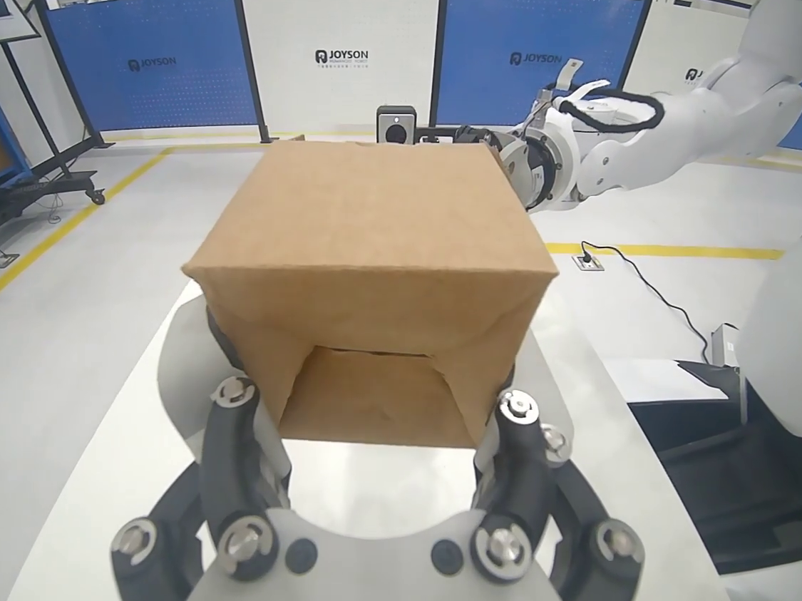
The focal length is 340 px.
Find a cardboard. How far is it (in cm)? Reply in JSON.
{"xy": [375, 285], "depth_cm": 7.5}
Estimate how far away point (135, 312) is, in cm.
138.8
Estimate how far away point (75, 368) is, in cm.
117.5
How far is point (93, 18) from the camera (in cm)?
233.7
